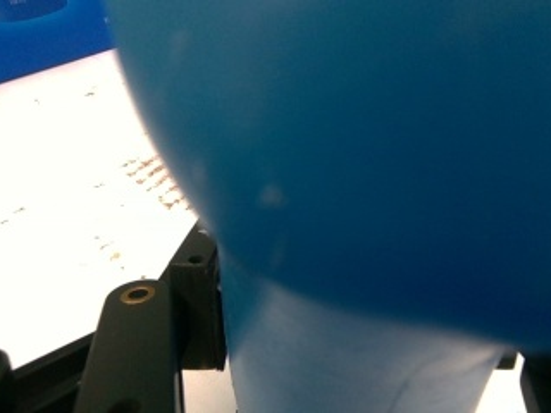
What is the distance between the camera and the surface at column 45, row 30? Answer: It's about 35.7 centimeters away.
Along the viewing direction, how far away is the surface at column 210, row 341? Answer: 9.0 centimeters.
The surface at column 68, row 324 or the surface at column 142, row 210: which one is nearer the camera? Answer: The surface at column 68, row 324 is in front.
